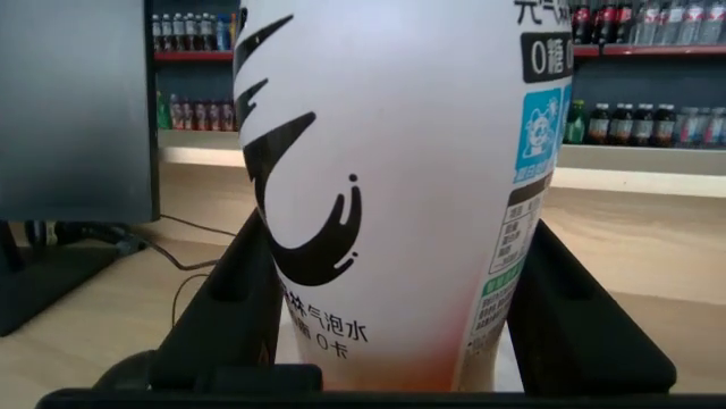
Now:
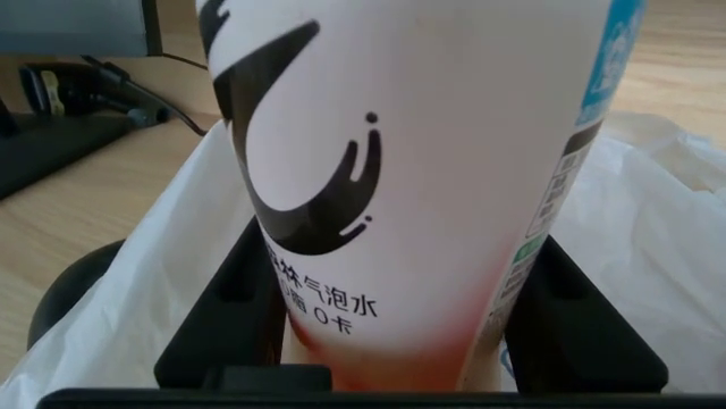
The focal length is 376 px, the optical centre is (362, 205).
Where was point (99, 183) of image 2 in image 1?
[97, 308]
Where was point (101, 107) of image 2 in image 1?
[91, 237]
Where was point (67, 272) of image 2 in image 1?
[101, 380]
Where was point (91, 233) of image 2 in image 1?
[98, 350]
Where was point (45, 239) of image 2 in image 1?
[63, 357]
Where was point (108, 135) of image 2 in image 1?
[100, 265]
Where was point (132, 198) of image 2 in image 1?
[126, 320]
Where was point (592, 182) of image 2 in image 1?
hidden
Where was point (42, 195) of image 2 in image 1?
[52, 321]
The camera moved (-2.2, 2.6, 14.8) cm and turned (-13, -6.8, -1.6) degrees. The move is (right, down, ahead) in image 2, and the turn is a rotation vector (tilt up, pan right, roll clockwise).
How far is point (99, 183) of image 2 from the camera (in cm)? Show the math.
Match in image 1: (97, 308)
Lens distortion: small
Without the rotation = (97, 308) rotated by (13, 6.8, 1.6) degrees = (165, 210)
Parallax in x = 165 − 99 = 66 px
Pixels from centre = 165 − 362 = -197 px
Depth = (focal length × move right − pixels from centre × move ahead) ÷ parallax = (376 × (-2.2) − (-197) × 14.8) ÷ 66 = (-827.2 − (-2915.6)) ÷ 66 = 2088.4 ÷ 66 = 31.6 cm
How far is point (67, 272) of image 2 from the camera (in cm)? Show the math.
Match in image 1: (101, 380)
Lens distortion: small
Without the rotation = (101, 380) rotated by (13, 6.8, 1.6) degrees = (174, 271)
Parallax in x = 174 − 67 = 107 px
Pixels from centre = 174 − 362 = -188 px
Depth = (focal length × move right − pixels from centre × move ahead) ÷ parallax = (376 × (-2.2) − (-188) × 14.8) ÷ 107 = (-827.2 − (-2782.4)) ÷ 107 = 1955.2 ÷ 107 = 18.3 cm
